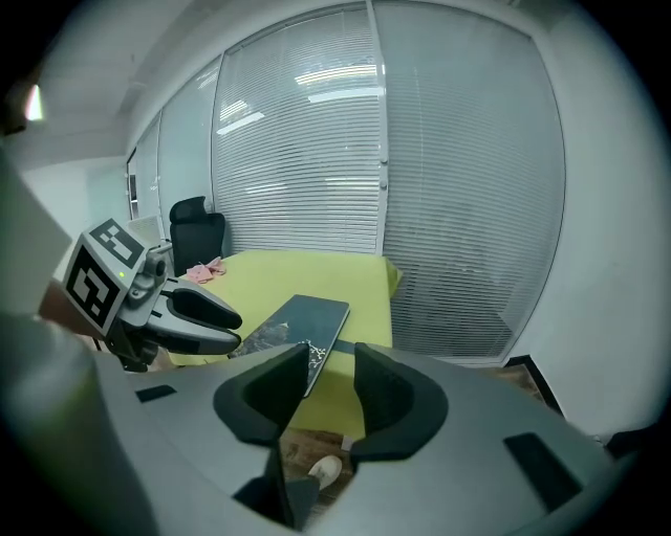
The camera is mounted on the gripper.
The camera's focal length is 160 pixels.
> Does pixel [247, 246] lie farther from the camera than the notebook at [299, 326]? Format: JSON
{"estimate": true}
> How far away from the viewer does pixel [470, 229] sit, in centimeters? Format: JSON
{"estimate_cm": 56.8}
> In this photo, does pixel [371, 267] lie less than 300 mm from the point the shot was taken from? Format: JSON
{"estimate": false}
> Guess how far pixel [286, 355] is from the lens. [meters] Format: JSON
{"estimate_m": 0.080}
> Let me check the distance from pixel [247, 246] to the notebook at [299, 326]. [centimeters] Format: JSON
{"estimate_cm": 82.1}
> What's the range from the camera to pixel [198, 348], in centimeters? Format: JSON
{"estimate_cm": 11.3}
